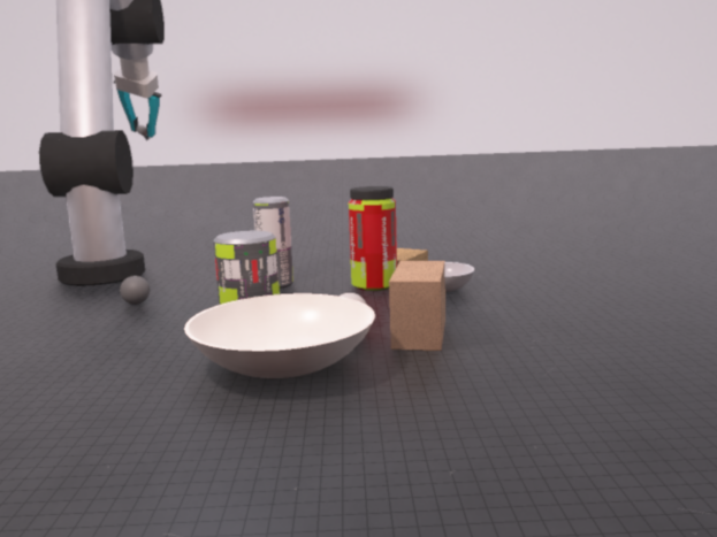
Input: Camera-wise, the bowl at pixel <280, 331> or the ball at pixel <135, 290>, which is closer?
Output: The bowl
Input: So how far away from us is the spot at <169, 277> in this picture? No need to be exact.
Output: Approx. 104cm
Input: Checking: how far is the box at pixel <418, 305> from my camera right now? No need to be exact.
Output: Approx. 64cm
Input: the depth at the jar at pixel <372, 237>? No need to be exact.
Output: Approx. 88cm
